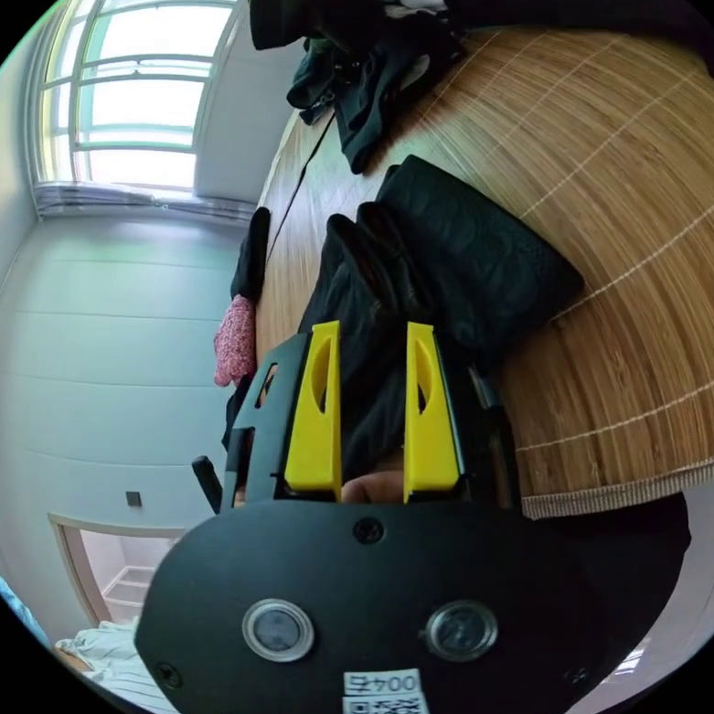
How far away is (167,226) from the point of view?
233.1 centimetres

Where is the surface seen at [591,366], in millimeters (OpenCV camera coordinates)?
(152, 9, 124)

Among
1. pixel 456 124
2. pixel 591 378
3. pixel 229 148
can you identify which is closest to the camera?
pixel 591 378

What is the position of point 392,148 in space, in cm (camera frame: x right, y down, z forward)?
(5.2, -32.4, 31.7)

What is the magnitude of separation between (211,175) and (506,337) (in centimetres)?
315.2

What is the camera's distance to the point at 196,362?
2.145 m

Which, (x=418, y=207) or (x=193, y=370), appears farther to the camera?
(x=193, y=370)

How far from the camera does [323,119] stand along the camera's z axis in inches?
23.58

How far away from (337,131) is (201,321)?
2.339 metres

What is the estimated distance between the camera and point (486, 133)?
0.580ft

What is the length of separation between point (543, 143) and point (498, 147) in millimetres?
49

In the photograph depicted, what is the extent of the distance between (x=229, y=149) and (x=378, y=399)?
2882 millimetres

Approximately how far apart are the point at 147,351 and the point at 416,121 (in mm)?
2647

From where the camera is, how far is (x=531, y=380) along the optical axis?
165 millimetres

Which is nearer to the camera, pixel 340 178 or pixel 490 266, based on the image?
pixel 490 266

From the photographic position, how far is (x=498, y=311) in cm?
15.5

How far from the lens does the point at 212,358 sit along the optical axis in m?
2.236

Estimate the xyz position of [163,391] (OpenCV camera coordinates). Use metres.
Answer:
(-1.725, 0.333, 1.912)

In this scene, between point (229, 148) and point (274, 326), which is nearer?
point (274, 326)

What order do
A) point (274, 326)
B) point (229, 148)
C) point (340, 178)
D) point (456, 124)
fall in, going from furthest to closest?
point (229, 148) → point (274, 326) → point (340, 178) → point (456, 124)

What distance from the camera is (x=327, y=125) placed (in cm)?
55.4

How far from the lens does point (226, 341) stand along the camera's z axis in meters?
1.288

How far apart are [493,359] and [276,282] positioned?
883mm
